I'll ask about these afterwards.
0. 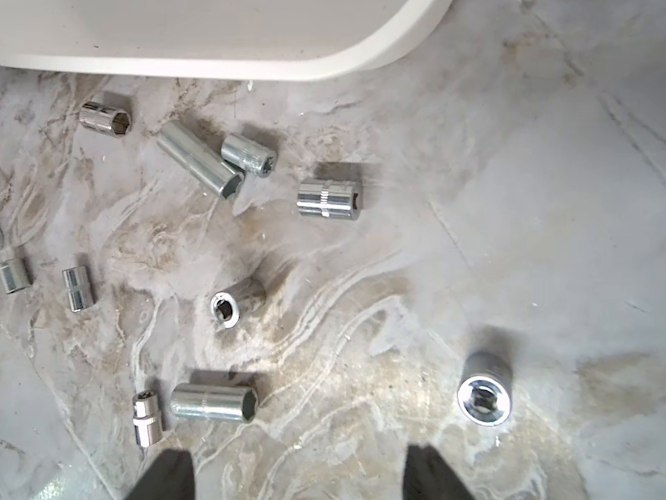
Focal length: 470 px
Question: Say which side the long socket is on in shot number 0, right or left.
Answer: Left.

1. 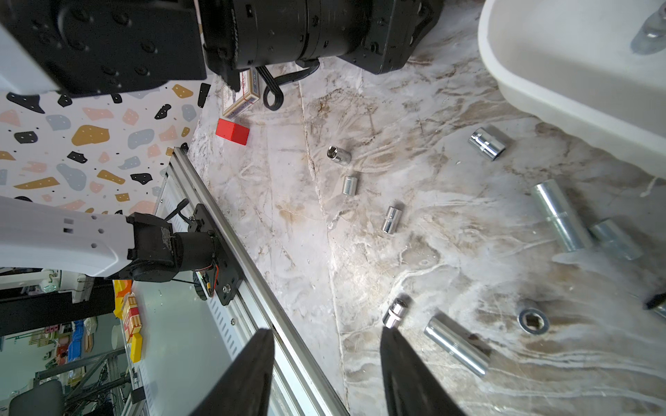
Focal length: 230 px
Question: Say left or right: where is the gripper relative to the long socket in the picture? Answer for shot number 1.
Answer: Left.

